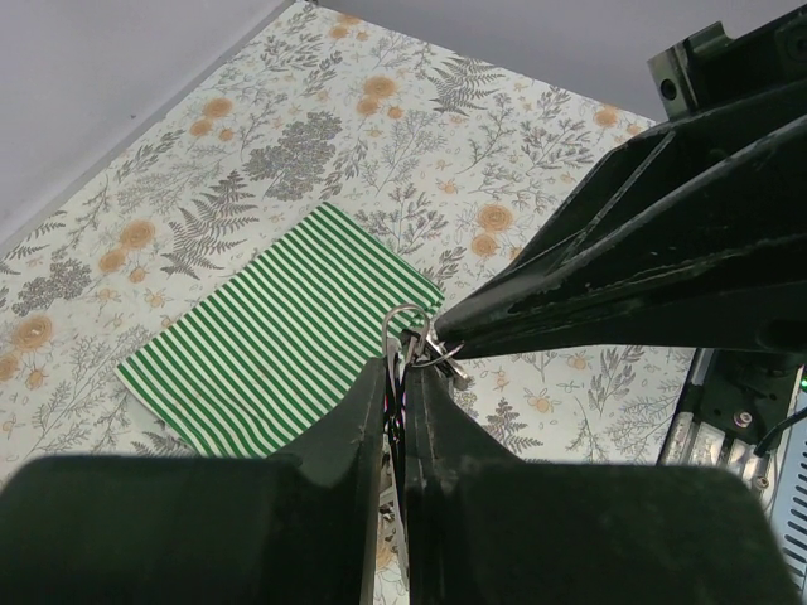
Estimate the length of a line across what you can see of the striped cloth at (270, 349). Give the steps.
Real span ≈ 26.0 cm
Opposite edges: (173, 427), (393, 254)
Span in pixels = sqrt((393 - 173)^2 + (427 - 254)^2) = 280 px
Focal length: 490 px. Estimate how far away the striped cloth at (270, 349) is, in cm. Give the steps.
Distance = focal length * real span / span in pixels = 490 * 26.0 / 280 = 45.5 cm
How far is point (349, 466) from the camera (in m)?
0.07
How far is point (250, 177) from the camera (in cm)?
59.7
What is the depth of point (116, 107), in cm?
62.9
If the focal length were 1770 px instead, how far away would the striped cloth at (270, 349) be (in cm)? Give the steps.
Distance = focal length * real span / span in pixels = 1770 * 26.0 / 280 = 164.4 cm
